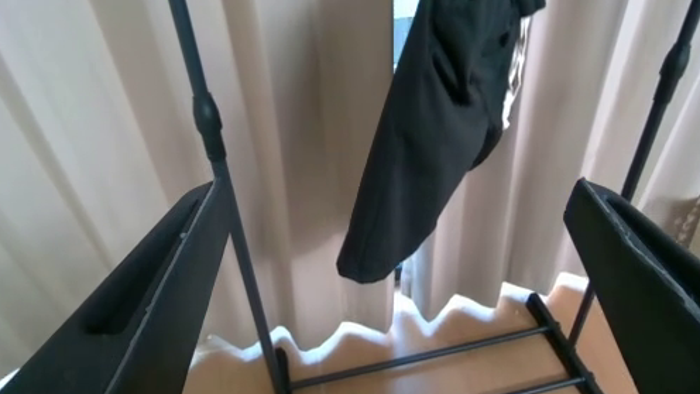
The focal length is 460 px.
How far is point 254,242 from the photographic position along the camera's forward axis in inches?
43.46

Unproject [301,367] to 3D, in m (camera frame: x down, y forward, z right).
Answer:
(0.479, 1.272, -0.135)

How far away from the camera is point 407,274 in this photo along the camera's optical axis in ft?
4.26

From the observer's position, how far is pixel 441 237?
1160mm

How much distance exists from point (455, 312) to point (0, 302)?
119.6 cm

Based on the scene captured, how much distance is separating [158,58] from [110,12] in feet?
0.32

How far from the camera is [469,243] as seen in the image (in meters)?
1.24

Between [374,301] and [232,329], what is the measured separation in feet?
1.33

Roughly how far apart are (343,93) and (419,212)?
1.319 feet

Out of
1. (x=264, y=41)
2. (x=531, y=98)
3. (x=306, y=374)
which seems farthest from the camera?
(x=306, y=374)

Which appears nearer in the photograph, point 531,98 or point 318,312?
point 531,98

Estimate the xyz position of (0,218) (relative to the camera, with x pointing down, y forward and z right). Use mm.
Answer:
(45, 982, -730)

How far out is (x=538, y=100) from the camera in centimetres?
102.6

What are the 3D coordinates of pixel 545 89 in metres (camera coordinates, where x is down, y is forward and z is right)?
(-0.236, 1.006, 0.431)

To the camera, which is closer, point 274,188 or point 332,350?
point 274,188

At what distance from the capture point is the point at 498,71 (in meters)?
0.63

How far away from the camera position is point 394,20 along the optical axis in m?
0.84

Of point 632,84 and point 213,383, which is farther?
point 213,383

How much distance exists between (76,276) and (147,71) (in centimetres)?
57.9

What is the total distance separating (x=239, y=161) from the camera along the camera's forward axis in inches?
38.04

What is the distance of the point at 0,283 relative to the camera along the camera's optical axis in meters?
1.09

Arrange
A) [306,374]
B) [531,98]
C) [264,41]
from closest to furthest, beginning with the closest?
[264,41] < [531,98] < [306,374]

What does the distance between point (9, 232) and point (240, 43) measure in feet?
2.18
